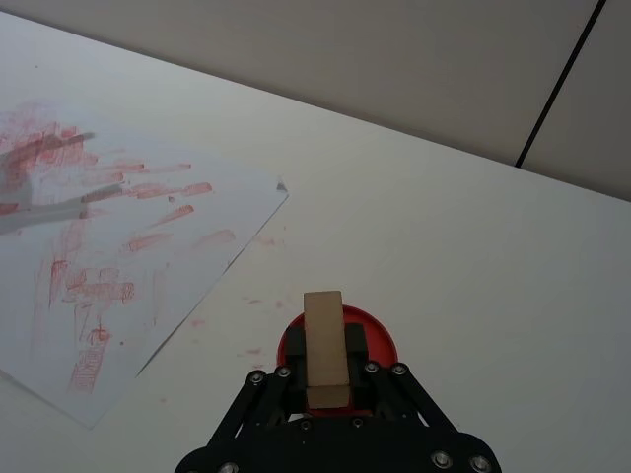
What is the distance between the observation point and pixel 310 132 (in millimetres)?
359

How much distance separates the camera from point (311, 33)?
35.7 centimetres

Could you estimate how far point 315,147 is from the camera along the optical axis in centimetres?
34.5

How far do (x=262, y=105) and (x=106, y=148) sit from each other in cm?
15.0

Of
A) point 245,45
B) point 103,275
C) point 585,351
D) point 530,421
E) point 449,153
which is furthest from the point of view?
point 245,45

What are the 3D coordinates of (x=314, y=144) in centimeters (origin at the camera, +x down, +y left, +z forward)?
(-8.3, 0.1, 34.7)

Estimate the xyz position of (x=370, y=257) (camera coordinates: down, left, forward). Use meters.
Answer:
(0.014, -0.038, 0.270)

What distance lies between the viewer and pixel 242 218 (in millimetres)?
292

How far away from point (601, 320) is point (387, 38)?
0.866 feet

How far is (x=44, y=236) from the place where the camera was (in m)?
0.278

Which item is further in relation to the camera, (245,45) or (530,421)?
(245,45)

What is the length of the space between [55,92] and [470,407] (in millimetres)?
467

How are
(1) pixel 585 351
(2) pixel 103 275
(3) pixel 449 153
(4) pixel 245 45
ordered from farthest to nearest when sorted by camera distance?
(4) pixel 245 45, (3) pixel 449 153, (2) pixel 103 275, (1) pixel 585 351

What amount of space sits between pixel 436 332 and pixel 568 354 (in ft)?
0.251

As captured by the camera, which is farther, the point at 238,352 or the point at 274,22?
the point at 274,22

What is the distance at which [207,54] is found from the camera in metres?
0.427

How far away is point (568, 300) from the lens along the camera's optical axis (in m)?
0.247

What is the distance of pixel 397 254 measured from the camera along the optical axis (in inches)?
10.67

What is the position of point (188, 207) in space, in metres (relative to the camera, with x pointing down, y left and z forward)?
(-0.023, 0.097, 0.298)

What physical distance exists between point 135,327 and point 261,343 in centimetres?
7.9

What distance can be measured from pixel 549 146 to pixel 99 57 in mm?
480

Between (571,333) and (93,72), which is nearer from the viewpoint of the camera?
(571,333)

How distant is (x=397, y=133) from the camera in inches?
14.00
